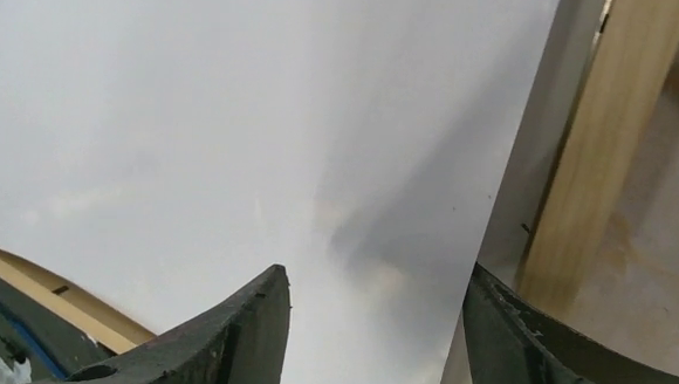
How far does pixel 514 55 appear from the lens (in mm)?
126

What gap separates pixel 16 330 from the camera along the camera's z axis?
14.01 inches

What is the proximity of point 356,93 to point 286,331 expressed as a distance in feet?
0.24

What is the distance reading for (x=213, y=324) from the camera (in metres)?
0.10

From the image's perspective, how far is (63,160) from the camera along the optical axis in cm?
25.1

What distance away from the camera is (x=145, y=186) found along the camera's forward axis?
22.6 centimetres

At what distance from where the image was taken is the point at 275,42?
167mm

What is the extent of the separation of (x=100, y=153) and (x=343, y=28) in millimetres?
140

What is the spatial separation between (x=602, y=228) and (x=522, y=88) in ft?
0.14

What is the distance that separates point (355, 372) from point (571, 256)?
0.10 m

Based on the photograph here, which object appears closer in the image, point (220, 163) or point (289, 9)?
point (289, 9)

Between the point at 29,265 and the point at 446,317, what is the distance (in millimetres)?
254

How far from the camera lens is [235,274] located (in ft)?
0.69

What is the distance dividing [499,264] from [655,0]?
79mm

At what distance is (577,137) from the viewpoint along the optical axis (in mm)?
118

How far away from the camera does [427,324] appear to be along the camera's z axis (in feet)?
0.54

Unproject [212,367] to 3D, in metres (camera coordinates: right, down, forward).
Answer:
(-0.020, 0.028, 0.083)

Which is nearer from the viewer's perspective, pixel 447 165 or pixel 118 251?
pixel 447 165

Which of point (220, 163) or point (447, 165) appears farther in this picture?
point (220, 163)

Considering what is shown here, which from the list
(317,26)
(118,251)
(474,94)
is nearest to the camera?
(474,94)

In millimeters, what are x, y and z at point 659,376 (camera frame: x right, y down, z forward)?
(45, 26, 67)

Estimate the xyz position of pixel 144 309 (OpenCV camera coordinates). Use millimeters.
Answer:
(-95, 58, 257)

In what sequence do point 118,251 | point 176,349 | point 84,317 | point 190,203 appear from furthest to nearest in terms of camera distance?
point 84,317 → point 118,251 → point 190,203 → point 176,349
